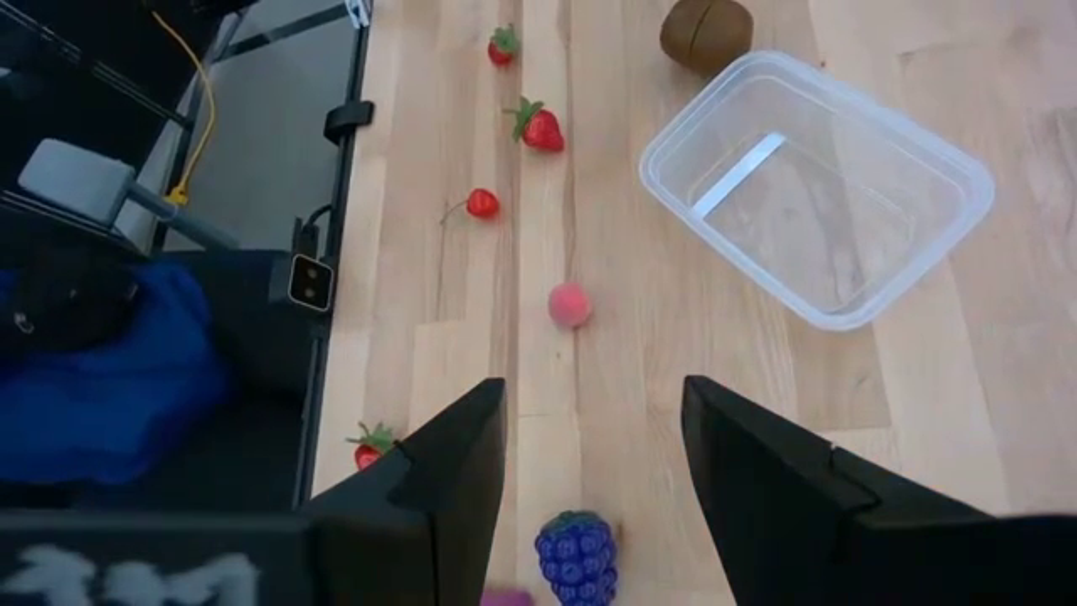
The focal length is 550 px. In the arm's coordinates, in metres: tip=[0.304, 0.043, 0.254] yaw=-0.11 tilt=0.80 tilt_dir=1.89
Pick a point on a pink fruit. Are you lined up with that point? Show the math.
Pink fruit: pixel (569, 302)
Going straight down, the gripper lands at: (725, 472)
Offset right in the image ≈ -0.090 m
Offset up in the image ≈ 0.117 m
Image right, in the arm's axes = (cos(yaw), sin(yaw)) = (cos(-0.11), sin(-0.11)) = (0.994, -0.110)
Image up, in the arm's axes = (-sin(yaw), cos(yaw)) = (0.110, 0.994)
Move = offset right · image right + offset up · image up = -0.090 · (0.994, -0.110) + 0.117 · (0.110, 0.994) = (-0.077, 0.126) m
Goal = tip + move = (0.304, 0.043) + (-0.077, 0.126) = (0.227, 0.169) m
Distance to move = √((-0.077)² + 0.126²) = 0.148 m
Lined up (within 0.02 m)? 0.148 ≥ 0.02, so no
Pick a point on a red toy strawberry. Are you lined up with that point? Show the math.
Red toy strawberry: pixel (535, 128)
Going straight down, the gripper lands at: (725, 472)
Offset right in the image ≈ -0.112 m
Offset up in the image ≈ 0.264 m
Image right, in the arm's axes = (cos(yaw), sin(yaw)) = (cos(-0.11), sin(-0.11)) = (0.994, -0.110)
Image up, in the arm's axes = (-sin(yaw), cos(yaw)) = (0.110, 0.994)
Move = offset right · image right + offset up · image up = -0.112 · (0.994, -0.110) + 0.264 · (0.110, 0.994) = (-0.082, 0.275) m
Goal = tip + move = (0.304, 0.043) + (-0.082, 0.275) = (0.222, 0.318) m
Distance to move = √((-0.082)² + 0.275²) = 0.287 m
Lined up (within 0.02 m)? 0.287 ≥ 0.02, so no
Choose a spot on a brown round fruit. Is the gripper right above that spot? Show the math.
Brown round fruit: pixel (704, 39)
Going straight down, the gripper lands at: (725, 472)
Offset right in the image ≈ 0.024 m, ignoring height (the point only appears left of the landing spot because of the viewpoint)
Offset up in the image ≈ 0.291 m
Image right, in the arm's axes = (cos(yaw), sin(yaw)) = (cos(-0.11), sin(-0.11)) = (0.994, -0.110)
Image up, in the arm's axes = (-sin(yaw), cos(yaw)) = (0.110, 0.994)
Move = offset right · image right + offset up · image up = 0.024 · (0.994, -0.110) + 0.291 · (0.110, 0.994) = (0.056, 0.287) m
Goal = tip + move = (0.304, 0.043) + (0.056, 0.287) = (0.360, 0.330) m
Distance to move = √(0.056² + 0.287²) = 0.292 m
Lined up (within 0.02 m)? 0.292 ≥ 0.02, so no
